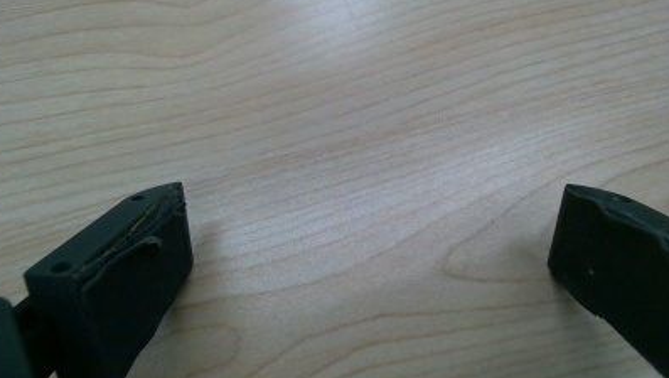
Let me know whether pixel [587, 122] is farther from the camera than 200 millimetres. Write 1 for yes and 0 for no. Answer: 0
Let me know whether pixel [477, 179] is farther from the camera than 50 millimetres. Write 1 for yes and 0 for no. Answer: 1
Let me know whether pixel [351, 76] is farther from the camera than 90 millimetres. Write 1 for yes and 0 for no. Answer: 1
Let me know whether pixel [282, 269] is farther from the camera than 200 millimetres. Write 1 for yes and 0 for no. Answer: 0
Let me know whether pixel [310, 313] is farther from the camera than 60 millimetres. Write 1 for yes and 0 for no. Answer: 1
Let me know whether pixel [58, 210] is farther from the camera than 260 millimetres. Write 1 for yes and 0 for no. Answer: 0
